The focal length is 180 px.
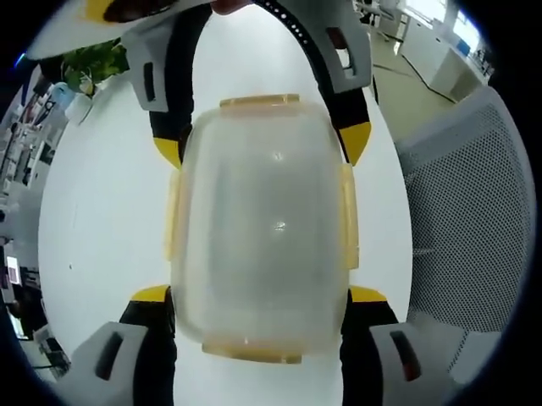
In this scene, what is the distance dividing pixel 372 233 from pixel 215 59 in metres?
0.39

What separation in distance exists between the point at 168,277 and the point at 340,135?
214mm

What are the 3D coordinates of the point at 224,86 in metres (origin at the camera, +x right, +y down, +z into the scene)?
(-0.064, -0.180, 0.226)

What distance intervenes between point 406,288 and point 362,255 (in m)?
0.08

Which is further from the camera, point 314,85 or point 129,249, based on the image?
point 314,85

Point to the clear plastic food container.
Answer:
(257, 228)

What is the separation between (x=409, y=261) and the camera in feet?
0.47

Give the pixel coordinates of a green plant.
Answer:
[93, 63]

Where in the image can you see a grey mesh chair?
(475, 221)

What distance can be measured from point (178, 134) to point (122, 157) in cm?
22.1

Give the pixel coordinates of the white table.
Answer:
(102,221)

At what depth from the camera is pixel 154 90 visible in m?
0.07

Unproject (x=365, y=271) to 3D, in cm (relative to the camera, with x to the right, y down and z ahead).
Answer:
(9.8, 6.6, 15.0)

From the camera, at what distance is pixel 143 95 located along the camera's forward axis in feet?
0.23

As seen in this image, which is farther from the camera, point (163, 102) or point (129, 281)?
point (129, 281)

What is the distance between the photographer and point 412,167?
0.17 metres

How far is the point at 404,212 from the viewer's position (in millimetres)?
157

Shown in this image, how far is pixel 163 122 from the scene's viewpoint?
94 millimetres

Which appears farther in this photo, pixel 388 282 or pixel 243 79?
pixel 243 79

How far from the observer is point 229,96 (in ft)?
0.72

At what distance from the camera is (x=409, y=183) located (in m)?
0.18
